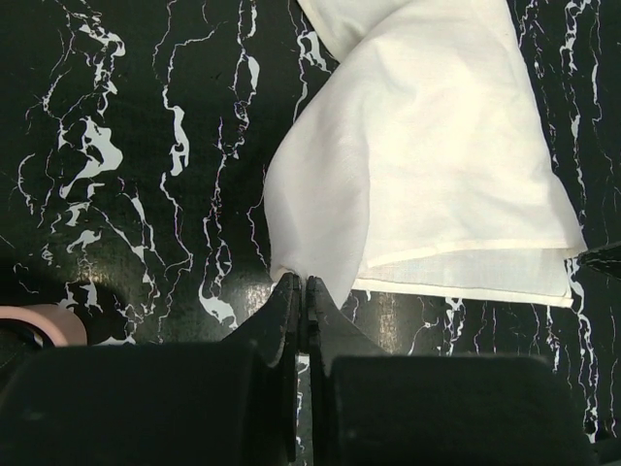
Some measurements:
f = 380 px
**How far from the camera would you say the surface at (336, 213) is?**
23.0 cm

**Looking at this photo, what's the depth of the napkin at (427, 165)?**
34.4 cm

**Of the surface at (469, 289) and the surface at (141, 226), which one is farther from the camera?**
the surface at (469, 289)

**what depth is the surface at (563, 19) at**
42.7 cm

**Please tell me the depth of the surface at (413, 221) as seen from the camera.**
34.0 cm

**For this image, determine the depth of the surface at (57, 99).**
25.5 cm

